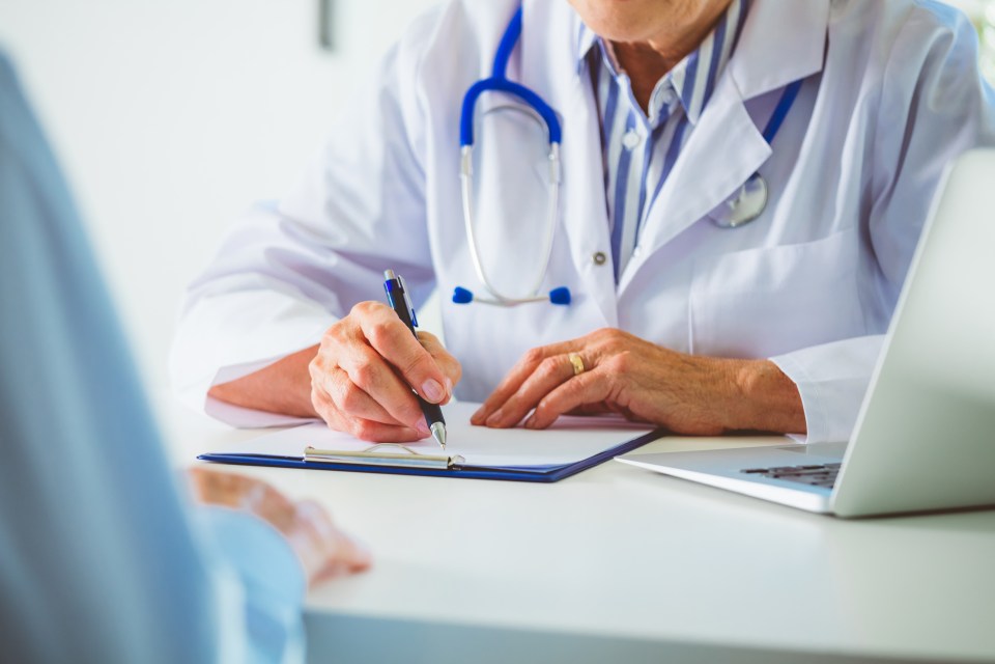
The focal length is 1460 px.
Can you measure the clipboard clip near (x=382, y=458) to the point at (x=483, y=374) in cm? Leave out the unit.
40.2
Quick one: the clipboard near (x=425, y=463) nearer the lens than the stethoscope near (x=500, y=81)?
yes
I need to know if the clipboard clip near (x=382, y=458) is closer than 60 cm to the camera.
no
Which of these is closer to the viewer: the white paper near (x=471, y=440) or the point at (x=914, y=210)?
white paper near (x=471, y=440)
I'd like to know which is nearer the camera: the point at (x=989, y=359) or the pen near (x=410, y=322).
point at (x=989, y=359)
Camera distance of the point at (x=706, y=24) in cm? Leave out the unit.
126.2
